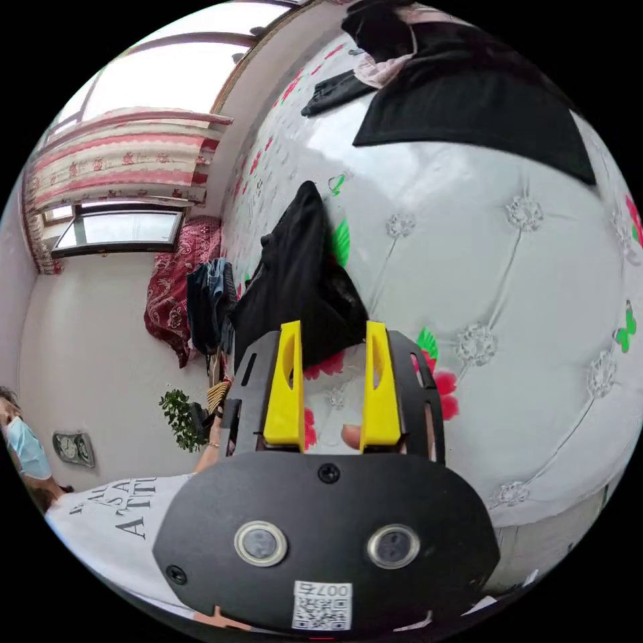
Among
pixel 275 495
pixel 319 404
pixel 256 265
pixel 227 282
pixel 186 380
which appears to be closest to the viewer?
pixel 275 495

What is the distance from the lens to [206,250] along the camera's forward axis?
1337 millimetres

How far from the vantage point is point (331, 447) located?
0.26 m

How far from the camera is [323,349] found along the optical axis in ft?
0.78

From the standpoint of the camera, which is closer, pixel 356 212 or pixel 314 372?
pixel 356 212

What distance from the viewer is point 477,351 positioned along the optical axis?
0.12 meters

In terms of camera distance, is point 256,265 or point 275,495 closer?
point 275,495

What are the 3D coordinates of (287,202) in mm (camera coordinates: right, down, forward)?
(-86, -296, 384)

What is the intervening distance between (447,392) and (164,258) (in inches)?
77.28

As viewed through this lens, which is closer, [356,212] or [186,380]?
[356,212]

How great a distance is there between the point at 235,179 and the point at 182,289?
94.1 centimetres

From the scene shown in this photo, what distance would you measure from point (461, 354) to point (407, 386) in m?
0.09

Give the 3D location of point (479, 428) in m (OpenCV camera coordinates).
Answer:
(0.127, 0.081, 0.108)

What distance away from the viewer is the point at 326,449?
0.882 feet

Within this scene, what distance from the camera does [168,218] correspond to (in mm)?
1339

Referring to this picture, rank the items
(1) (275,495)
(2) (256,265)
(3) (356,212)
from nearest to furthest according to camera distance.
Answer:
(1) (275,495), (3) (356,212), (2) (256,265)

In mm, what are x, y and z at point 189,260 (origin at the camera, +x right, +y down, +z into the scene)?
(-1092, -552, 1262)

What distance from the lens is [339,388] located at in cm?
24.6

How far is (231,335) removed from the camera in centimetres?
82.0

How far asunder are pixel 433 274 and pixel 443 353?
0.07 m

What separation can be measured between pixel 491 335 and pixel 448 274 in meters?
0.06

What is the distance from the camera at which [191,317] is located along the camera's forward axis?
717mm

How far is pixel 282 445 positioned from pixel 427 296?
0.520 ft
